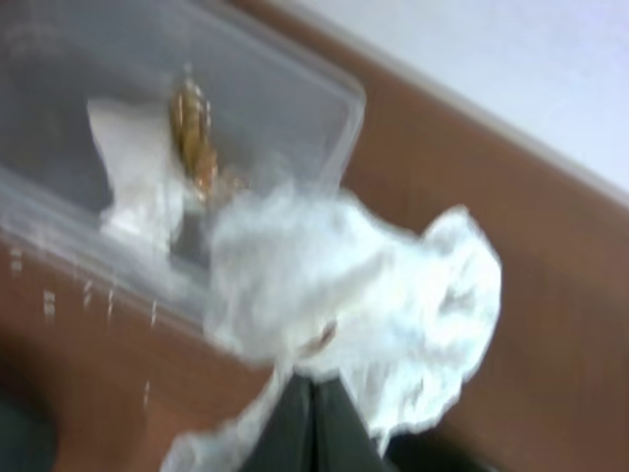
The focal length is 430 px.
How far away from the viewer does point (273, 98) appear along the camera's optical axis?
0.398 meters

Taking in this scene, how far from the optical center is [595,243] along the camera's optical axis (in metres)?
0.468

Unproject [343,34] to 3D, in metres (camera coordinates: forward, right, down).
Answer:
(0.490, 0.034, -0.232)

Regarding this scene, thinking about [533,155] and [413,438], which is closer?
[413,438]

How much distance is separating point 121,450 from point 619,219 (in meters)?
0.556

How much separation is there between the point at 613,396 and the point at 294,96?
0.413m

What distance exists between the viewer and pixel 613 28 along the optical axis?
14.99 inches

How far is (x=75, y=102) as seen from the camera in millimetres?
359

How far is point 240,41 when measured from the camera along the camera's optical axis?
1.262 feet

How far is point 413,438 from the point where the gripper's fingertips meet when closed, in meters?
0.261

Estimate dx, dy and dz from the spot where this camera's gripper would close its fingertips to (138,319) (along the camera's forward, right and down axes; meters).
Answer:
(0.213, -0.128, 0.026)

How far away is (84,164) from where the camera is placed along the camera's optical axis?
33.7 centimetres

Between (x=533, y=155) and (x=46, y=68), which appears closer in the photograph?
(x=46, y=68)

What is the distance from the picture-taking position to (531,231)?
0.449 metres

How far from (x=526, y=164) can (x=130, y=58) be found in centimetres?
43.3

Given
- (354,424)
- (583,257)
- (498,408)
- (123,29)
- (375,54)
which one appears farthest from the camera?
(375,54)

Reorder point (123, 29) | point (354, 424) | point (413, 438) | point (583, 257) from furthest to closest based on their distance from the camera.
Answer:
1. point (583, 257)
2. point (123, 29)
3. point (413, 438)
4. point (354, 424)

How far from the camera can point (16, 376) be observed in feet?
0.898

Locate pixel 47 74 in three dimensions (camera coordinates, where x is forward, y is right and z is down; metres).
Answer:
(0.363, -0.227, -0.138)

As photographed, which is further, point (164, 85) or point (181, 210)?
point (164, 85)

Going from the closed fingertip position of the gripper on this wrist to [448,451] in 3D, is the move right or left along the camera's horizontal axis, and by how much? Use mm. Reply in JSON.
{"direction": "right", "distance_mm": 102}

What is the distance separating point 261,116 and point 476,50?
24.2 cm

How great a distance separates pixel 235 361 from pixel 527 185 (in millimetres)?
371

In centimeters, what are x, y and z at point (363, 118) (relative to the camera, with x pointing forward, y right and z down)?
(44.8, 5.2, -12.3)

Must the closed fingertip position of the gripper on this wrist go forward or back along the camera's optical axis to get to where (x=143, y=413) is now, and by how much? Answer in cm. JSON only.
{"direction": "forward", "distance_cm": 18.9}

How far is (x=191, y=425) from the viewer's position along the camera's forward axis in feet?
0.949

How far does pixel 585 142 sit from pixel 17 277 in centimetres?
56.4
